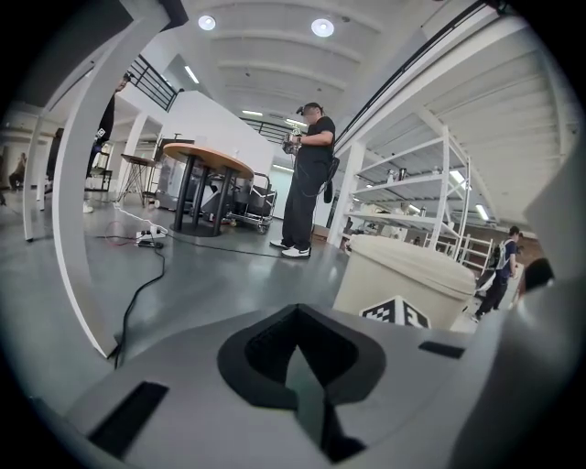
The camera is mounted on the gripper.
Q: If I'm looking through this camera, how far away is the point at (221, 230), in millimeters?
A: 1626 mm
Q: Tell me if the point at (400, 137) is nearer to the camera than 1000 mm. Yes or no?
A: no
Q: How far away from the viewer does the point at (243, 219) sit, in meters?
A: 1.880 m
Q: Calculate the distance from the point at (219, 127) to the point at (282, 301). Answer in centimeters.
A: 444.4 cm
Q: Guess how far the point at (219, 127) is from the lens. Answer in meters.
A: 2.902 m
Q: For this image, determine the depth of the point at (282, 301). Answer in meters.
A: 0.626 m
